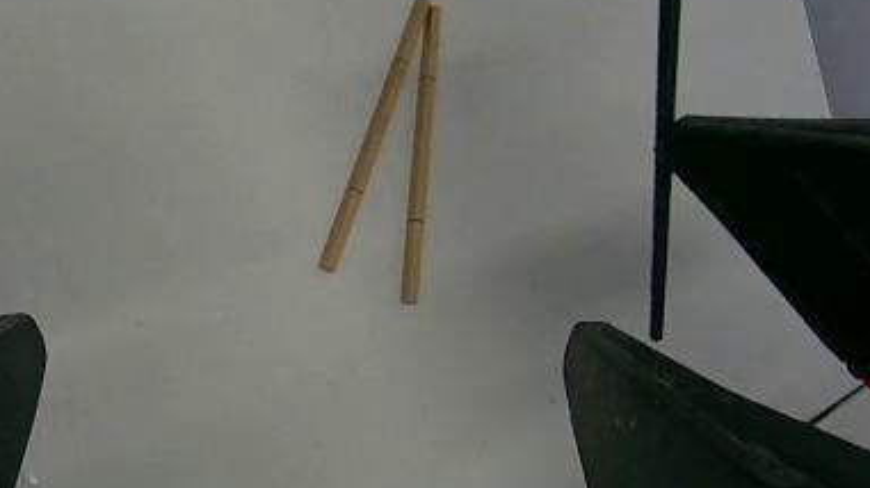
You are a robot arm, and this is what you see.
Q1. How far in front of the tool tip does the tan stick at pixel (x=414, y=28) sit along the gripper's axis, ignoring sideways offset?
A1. 280 millimetres.

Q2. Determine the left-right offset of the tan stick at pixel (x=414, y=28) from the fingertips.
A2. Right 44 millimetres.

